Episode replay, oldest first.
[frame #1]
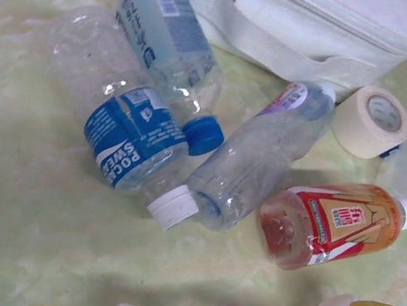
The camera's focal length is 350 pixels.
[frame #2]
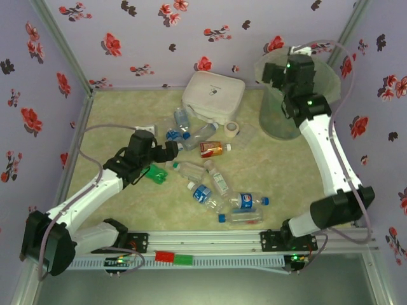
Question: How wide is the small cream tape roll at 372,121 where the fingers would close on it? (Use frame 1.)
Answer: 2.9 inches.

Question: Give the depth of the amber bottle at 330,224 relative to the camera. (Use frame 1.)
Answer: 9.6 inches.

